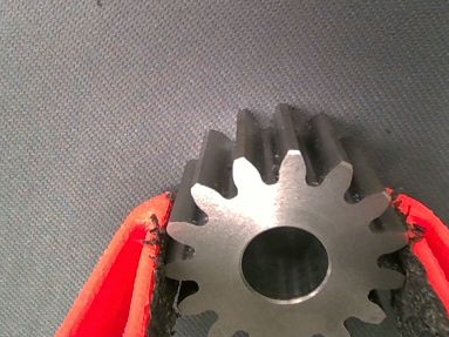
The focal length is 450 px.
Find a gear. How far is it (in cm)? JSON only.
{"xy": [284, 223], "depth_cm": 7.4}
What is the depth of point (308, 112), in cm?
9.5
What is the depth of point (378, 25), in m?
0.09
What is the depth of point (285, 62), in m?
0.09
